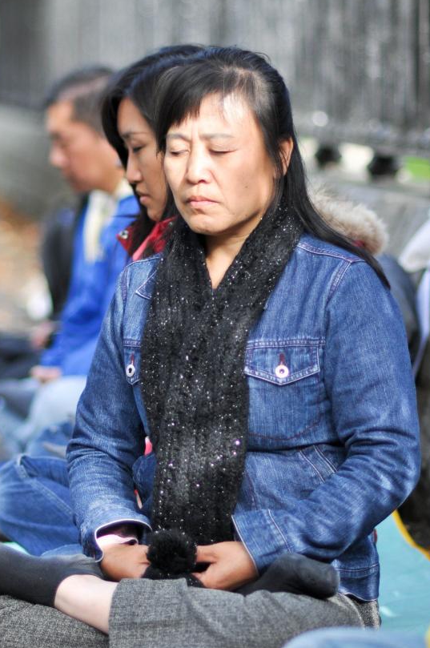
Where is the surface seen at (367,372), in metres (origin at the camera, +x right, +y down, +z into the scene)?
(0.36, 0.11, 6.51)

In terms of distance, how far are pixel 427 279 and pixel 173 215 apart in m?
2.46

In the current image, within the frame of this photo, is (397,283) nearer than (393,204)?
Yes

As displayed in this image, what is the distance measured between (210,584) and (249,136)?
1.09m

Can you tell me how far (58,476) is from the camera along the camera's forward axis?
29.2 ft

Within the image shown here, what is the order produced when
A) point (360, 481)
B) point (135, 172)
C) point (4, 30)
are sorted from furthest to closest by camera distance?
point (4, 30) > point (135, 172) > point (360, 481)

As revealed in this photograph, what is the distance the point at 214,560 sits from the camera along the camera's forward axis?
657 centimetres

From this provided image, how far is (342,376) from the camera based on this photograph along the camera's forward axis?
656cm

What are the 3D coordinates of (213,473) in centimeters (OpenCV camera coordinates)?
(0, 36, 663)

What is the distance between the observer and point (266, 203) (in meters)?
6.93

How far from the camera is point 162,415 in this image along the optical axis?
6.82 m

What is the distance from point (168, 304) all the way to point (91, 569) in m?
0.70

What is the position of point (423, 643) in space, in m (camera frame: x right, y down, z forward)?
(0.39, 0.60, 5.24)

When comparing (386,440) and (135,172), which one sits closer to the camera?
(386,440)

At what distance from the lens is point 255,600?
630 cm

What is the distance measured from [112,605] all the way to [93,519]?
0.46 m

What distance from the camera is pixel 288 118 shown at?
6.87 m

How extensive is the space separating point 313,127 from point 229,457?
9.83 meters

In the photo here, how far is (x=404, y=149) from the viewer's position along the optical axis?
41.8 feet

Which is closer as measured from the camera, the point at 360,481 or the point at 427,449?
the point at 360,481

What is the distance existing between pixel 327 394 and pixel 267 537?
44cm

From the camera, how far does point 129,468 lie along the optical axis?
7.20m

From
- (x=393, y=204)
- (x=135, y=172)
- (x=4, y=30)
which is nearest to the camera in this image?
(x=135, y=172)
